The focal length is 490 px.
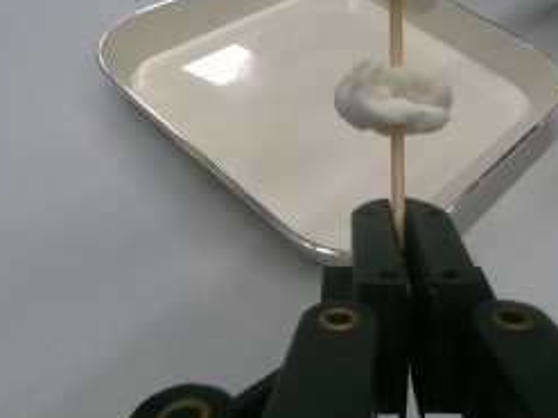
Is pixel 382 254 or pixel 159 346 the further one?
pixel 159 346

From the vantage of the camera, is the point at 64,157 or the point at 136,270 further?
the point at 64,157

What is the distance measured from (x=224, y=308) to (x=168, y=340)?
0.058 feet

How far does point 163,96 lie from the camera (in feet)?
0.67

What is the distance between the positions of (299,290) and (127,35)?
0.420ft

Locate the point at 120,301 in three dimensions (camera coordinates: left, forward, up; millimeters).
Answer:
(46, 151, -27)

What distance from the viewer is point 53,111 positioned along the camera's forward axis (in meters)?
0.20

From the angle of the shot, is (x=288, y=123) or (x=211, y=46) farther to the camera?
(x=211, y=46)

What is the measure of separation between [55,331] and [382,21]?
0.20 m

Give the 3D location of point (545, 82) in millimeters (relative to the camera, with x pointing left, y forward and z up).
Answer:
(-116, 201, 55)

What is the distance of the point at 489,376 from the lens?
59mm

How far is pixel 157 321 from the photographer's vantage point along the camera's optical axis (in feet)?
0.48

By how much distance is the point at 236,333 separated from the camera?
0.14 metres

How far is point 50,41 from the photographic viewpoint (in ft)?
0.75

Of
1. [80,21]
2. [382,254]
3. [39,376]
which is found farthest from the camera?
[80,21]

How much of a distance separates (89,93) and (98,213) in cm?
6.2

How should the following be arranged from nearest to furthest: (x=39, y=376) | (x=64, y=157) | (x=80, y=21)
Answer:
(x=39, y=376)
(x=64, y=157)
(x=80, y=21)

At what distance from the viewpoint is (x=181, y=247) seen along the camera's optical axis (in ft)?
0.53

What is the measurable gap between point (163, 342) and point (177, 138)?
65 millimetres

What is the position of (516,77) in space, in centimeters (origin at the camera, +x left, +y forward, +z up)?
(-10.9, 21.3, 6.0)

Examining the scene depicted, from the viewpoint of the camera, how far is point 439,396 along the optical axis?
0.231 ft

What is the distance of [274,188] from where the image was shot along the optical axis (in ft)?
0.58

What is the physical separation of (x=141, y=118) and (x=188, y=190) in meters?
0.04
